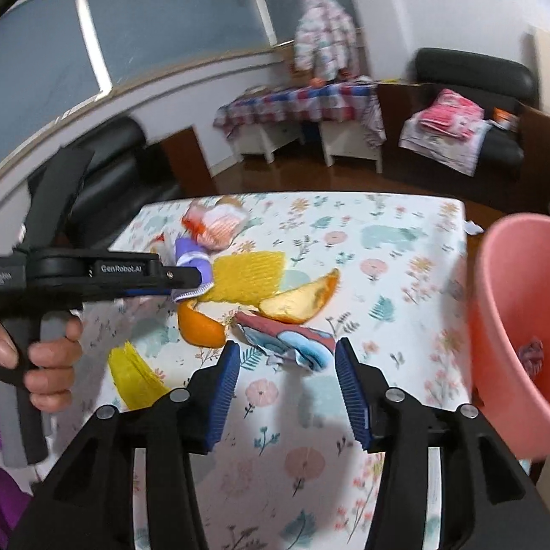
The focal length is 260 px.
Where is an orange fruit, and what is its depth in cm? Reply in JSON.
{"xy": [296, 306], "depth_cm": 20.1}
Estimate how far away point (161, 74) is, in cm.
121.5
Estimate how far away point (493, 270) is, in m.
0.171
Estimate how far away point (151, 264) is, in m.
0.151
